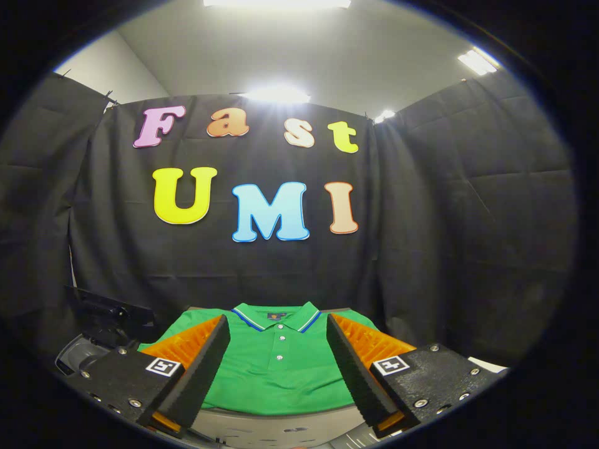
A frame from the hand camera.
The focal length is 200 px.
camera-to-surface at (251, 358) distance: 22 cm
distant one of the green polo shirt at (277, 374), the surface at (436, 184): the surface at (436, 184)
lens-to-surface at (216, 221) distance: 88 cm
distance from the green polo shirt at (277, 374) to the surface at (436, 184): 99 cm
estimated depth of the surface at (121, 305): 31 cm
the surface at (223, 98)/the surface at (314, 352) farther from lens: the surface at (223, 98)
